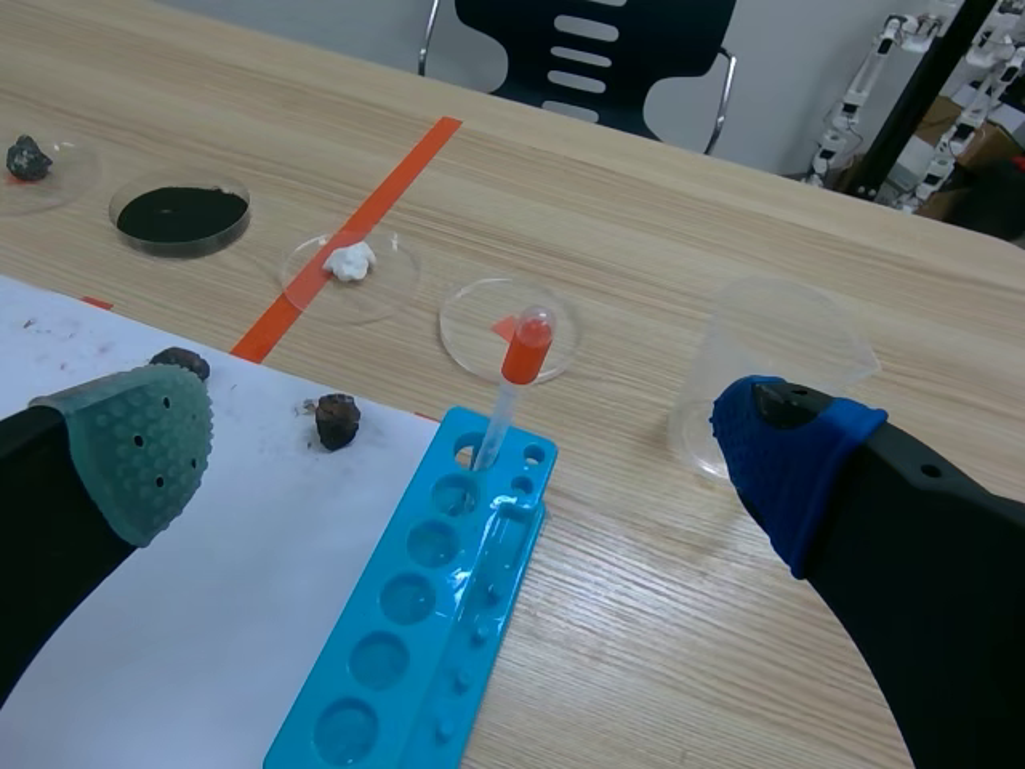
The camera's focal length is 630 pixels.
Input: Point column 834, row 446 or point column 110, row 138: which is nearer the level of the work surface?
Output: point column 110, row 138
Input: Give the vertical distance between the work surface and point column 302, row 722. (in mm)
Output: 71mm
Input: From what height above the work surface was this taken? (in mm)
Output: 295mm
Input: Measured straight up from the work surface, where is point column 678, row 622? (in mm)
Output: 0mm
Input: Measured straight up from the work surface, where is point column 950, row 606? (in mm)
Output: 233mm
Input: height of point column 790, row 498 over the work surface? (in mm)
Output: 216mm
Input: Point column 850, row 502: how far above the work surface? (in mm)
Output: 225mm
